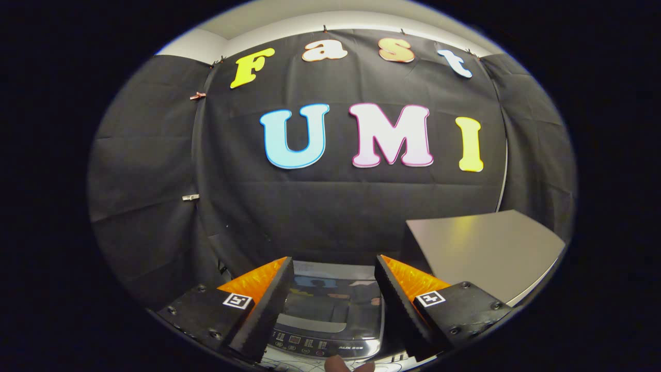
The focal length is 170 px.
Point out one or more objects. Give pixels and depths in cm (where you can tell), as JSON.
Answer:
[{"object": "washing machine", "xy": [330, 309], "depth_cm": 31.3}, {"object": "control panel", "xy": [315, 345]}]

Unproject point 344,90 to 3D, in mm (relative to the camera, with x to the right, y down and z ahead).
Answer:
(42, -522, 619)

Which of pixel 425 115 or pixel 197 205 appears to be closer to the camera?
pixel 425 115

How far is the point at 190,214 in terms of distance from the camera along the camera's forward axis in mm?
724

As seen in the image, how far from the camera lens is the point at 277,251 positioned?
2.697 feet

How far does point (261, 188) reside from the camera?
750 mm

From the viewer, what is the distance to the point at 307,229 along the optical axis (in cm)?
76.8

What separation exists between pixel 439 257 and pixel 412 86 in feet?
2.630

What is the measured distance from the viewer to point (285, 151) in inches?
27.50

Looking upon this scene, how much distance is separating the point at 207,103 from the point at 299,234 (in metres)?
1.104

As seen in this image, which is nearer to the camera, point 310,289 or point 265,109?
point 310,289

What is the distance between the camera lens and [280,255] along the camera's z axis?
826 millimetres

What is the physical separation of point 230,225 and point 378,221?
2.660 feet

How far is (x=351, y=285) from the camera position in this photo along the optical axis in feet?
1.292

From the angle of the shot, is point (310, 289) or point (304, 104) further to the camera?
point (304, 104)

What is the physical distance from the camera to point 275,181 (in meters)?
0.734

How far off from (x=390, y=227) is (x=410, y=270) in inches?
25.73

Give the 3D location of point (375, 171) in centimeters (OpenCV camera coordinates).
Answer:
(16.9, -10.3, 68.5)
